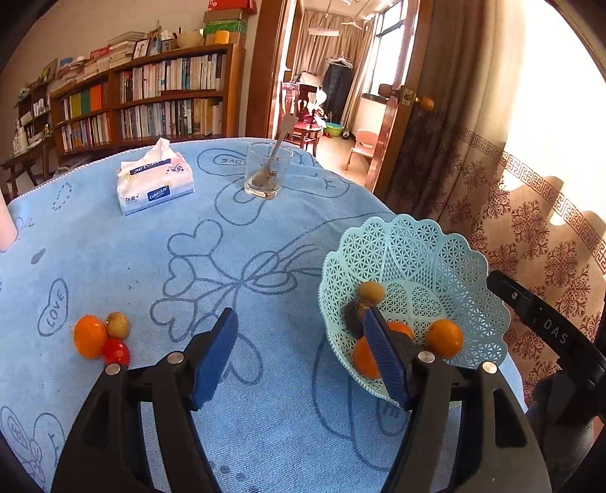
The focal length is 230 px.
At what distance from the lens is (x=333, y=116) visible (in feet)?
13.027

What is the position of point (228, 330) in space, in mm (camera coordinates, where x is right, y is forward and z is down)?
(-34, 101, 38)

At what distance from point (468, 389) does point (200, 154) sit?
0.509 metres

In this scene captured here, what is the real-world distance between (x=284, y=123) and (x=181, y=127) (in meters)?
1.074

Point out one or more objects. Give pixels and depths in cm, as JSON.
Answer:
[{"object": "dark fruit", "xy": [354, 317], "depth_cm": 20.0}, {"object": "blue tablecloth", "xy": [227, 258], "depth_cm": 25.8}, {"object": "mint lattice basket", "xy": [436, 250], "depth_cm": 25.5}]

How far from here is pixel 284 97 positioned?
2.312 meters

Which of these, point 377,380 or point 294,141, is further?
point 294,141

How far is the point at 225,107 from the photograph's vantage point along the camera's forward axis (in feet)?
3.096

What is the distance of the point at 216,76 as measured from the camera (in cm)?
88.9

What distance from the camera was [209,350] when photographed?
0.079 metres

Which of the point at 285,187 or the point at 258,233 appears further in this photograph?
the point at 285,187

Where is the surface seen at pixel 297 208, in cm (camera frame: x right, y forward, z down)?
(-0.5, 34.8, -6.3)

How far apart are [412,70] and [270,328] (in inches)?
28.56

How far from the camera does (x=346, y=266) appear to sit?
0.239 m

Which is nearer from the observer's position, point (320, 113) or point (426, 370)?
point (426, 370)

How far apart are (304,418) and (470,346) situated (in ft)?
0.596

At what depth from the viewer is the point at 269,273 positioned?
0.255 m

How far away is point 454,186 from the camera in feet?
2.274
